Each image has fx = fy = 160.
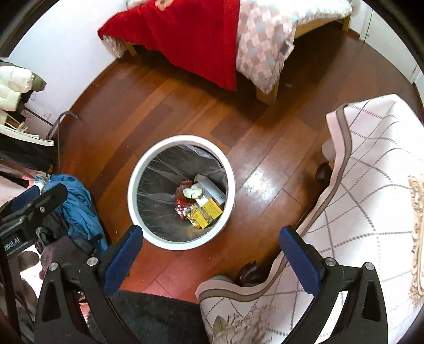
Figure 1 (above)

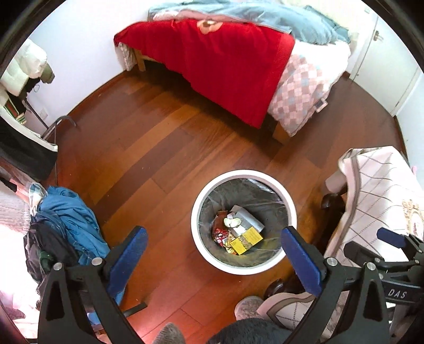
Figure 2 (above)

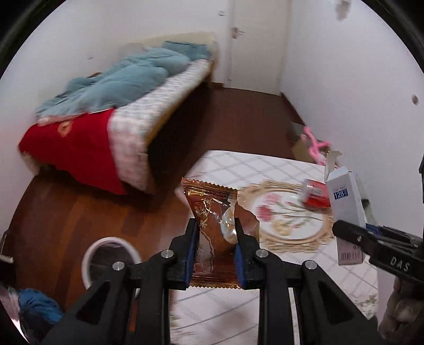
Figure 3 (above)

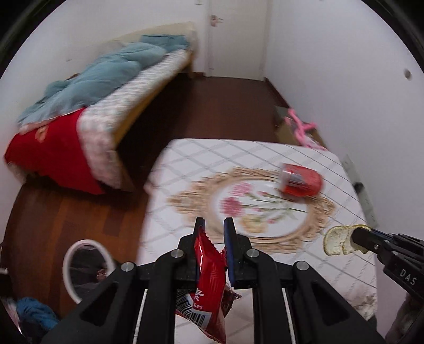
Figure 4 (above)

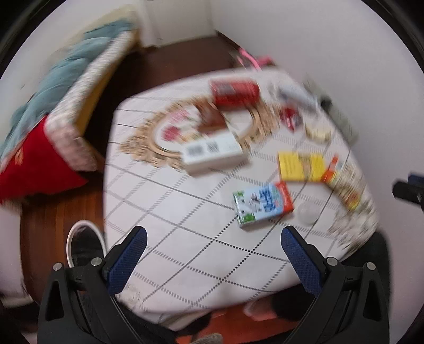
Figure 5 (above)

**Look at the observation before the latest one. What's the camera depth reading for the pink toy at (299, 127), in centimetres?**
About 99.3 cm.

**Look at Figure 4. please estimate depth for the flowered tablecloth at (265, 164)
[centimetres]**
About 41.5 cm.

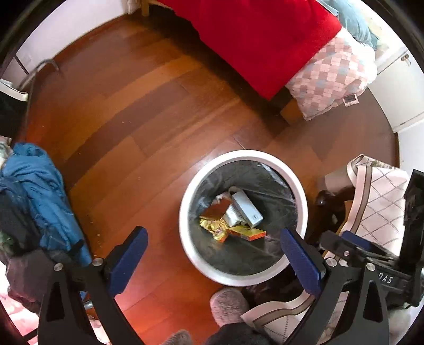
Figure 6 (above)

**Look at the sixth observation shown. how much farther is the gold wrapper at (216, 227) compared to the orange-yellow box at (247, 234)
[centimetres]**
About 7.6 cm.

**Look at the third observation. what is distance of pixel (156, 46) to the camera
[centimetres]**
About 168.4 cm.

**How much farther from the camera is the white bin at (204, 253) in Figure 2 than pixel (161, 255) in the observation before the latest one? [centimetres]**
8.2 cm.

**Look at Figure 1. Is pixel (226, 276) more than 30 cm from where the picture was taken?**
Yes.

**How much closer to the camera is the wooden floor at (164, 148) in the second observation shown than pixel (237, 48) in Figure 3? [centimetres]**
100.3 cm.

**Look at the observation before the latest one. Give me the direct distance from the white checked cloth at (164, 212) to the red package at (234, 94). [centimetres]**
About 27.2 cm.

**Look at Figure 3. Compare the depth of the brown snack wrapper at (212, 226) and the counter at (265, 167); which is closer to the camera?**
The brown snack wrapper.

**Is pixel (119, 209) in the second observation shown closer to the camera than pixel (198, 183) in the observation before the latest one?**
No.

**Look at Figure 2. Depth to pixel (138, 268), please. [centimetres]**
About 52.5 cm.

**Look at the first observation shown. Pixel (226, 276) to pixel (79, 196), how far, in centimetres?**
About 69.8 cm.

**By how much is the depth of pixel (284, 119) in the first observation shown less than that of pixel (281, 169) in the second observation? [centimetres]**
10.0 cm.

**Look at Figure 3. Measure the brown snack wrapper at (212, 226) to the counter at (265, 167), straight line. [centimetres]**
About 43.0 cm.

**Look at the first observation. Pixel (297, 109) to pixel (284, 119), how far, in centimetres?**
About 9.4 cm.

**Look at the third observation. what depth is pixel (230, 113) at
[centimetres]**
About 163.7 cm.

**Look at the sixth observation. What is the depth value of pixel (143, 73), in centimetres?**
About 57.6 cm.

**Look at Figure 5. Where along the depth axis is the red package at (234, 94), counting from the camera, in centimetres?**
About 30.9 cm.

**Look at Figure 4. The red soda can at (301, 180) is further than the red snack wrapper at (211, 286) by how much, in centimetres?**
About 25.7 cm.

